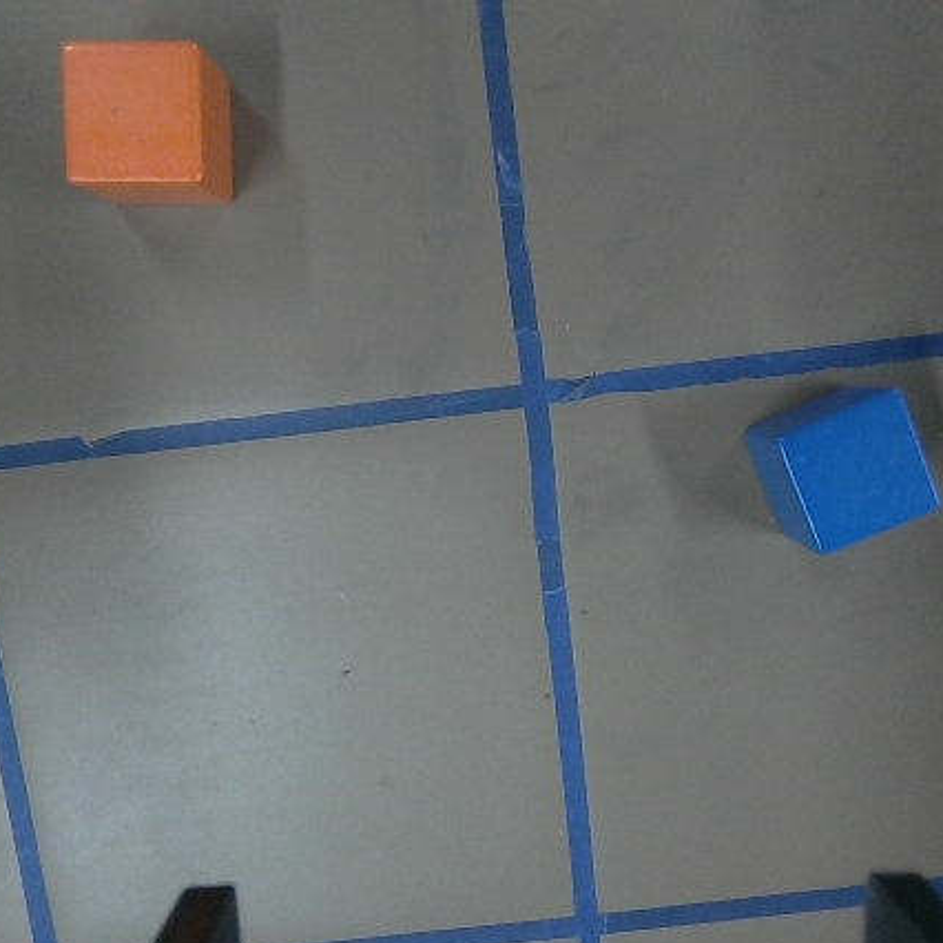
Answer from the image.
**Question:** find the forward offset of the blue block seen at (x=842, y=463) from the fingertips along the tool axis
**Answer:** Estimated 23.0 cm.

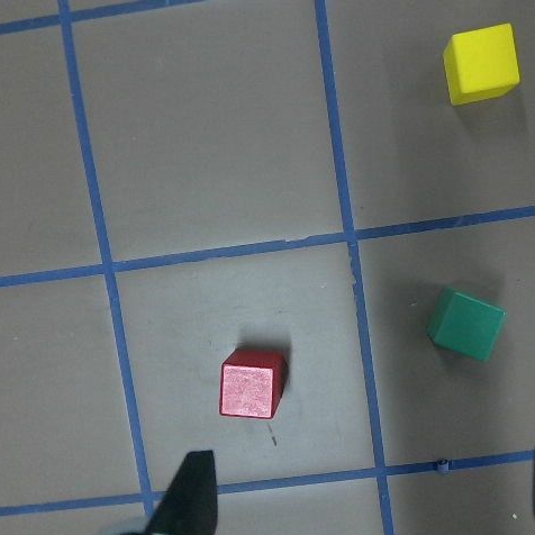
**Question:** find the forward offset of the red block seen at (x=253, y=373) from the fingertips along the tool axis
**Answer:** Estimated 29.5 cm.

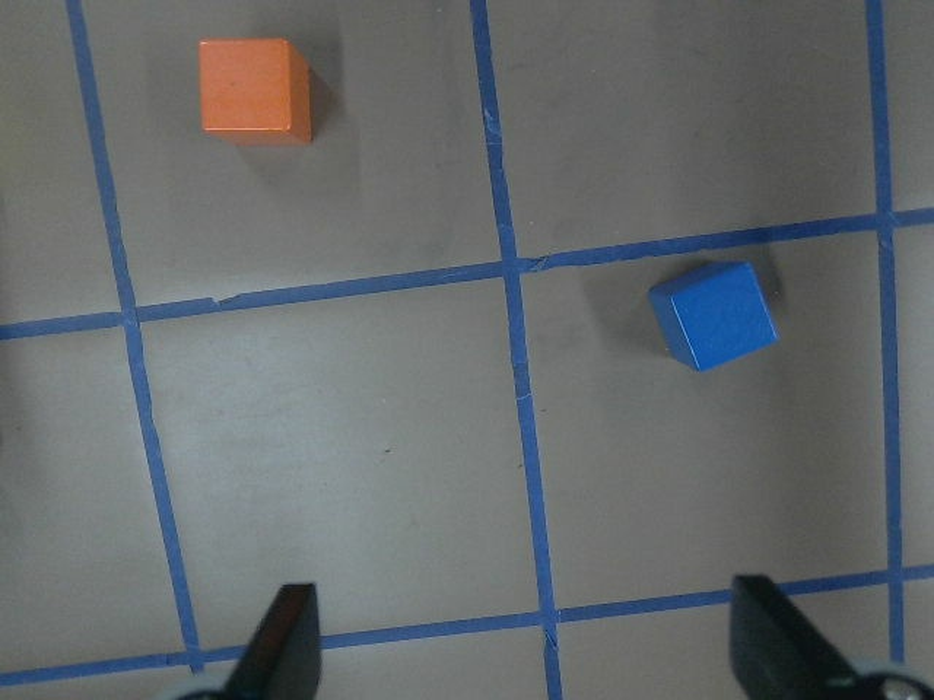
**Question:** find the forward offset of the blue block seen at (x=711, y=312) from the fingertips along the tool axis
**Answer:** Estimated 23.1 cm.

